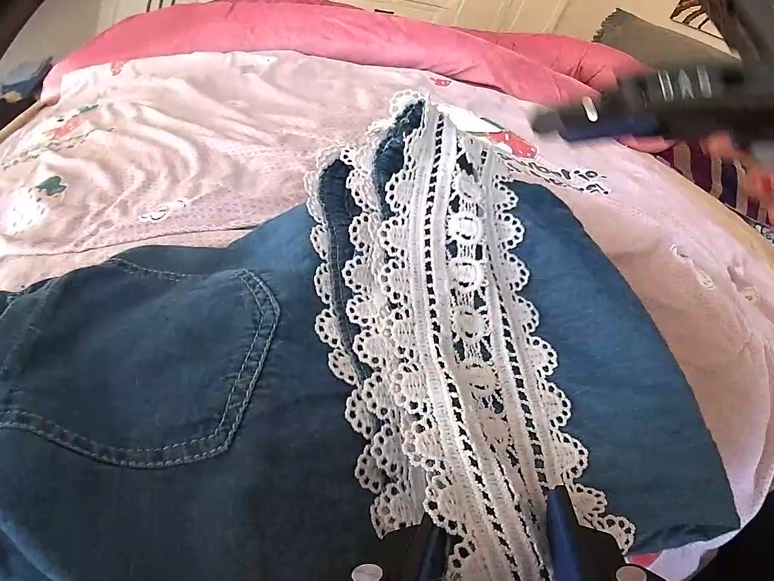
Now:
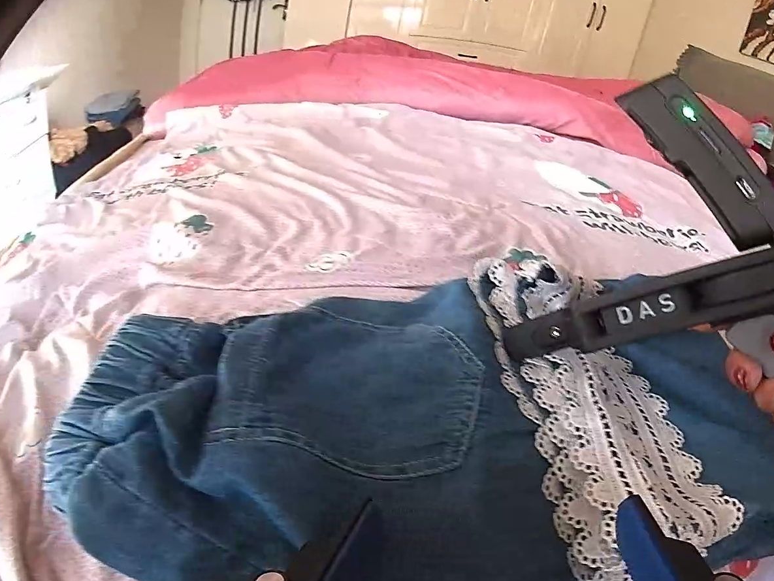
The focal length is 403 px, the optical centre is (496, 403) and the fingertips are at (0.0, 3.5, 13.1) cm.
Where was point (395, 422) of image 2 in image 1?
[161, 395]
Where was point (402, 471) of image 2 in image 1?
[158, 457]
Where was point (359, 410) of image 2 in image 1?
[124, 382]
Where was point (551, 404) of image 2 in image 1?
[375, 357]
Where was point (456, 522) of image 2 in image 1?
[221, 528]
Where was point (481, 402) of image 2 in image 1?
[268, 361]
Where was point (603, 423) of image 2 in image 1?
[451, 396]
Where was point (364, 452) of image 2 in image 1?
[119, 435]
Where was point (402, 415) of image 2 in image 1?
[170, 386]
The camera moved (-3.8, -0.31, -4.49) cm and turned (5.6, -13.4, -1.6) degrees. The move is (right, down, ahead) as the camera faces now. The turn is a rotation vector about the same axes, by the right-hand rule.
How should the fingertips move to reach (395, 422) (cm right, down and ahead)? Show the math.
Match in image 1: (161, 395)
Lens distortion: too large to triangulate
Depth ≈ 15.5 cm
Right of the camera = (x - centre x) · depth / focal length = (395 - 496) · 15.5 / 403 = -3.9 cm
Down from the camera = (y - centre y) · depth / focal length = (422 - 403) · 15.5 / 403 = 0.7 cm
Offset = (right, down, depth) - fingertips = (-3.9, 0.7, 15.5) - (0.0, 3.5, 13.1) = (-3.9, -2.8, 2.4) cm
Is that point where the fingertips would close? no
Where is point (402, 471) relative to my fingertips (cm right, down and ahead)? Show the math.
Match in image 1: (158, 457)
Lens distortion: too large to triangulate
Depth ≈ 14.4 cm
Right of the camera ≈ -3.5 cm
Down from the camera ≈ 2.5 cm
Offset = (right, down, depth) - fingertips = (-3.5, 2.5, 14.4) - (0.0, 3.5, 13.1) = (-3.5, -1.0, 1.3) cm
Is that point where the fingertips would close? no
